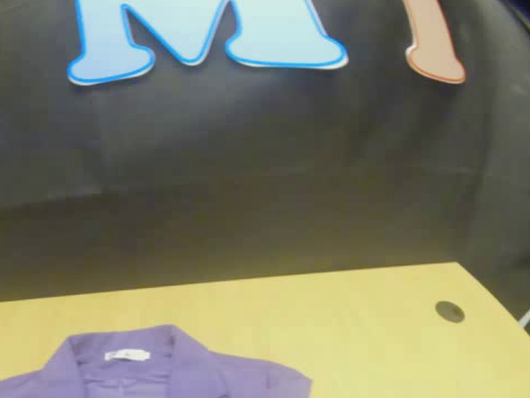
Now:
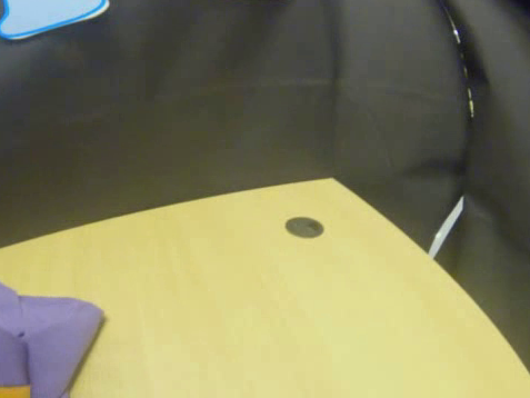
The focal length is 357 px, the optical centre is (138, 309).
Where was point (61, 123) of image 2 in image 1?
[264, 169]
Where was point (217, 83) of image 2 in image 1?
[401, 162]
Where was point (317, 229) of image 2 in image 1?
[459, 315]
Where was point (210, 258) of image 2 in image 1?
[387, 333]
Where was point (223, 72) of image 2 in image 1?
[408, 152]
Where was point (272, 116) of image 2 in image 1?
[432, 199]
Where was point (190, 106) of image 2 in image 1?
[377, 179]
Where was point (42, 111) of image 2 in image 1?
[250, 151]
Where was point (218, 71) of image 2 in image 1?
[405, 150]
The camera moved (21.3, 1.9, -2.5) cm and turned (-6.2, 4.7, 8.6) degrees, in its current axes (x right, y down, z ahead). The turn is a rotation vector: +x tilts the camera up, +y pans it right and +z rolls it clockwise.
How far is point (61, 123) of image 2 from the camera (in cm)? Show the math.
Same point in image 1: (264, 169)
Lens distortion: too large to triangulate
Estimated depth ≈ 44.7 cm
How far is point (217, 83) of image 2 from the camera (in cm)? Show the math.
Same point in image 1: (401, 162)
Lens distortion: too large to triangulate
Estimated depth ≈ 41.8 cm
